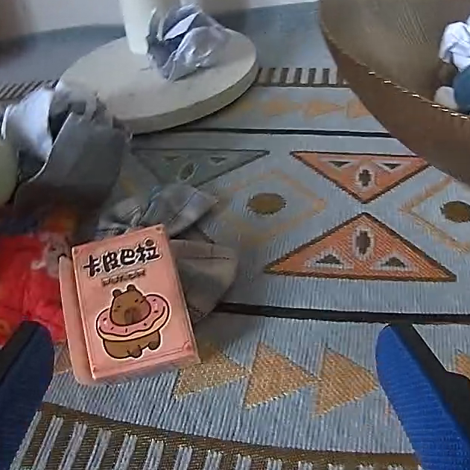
To drag a cursor across this photo from the paper ball located at (188, 40) to the orange packet located at (20, 278), which way would you move the mouse, right or left? Return JSON.
Answer: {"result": "left"}
Numbering the items starting from the image's right edge, which gets number 1, the paper ball located at (188, 40) or the orange packet located at (20, 278)? Return JSON.
Answer: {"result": "the paper ball"}
If the true camera distance of the paper ball located at (188, 40) were mistakenly recorded as the distance of the orange packet located at (20, 278), would the recorded value for the orange packet located at (20, 278) be too low or too high? Return JSON.
Answer: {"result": "too high"}
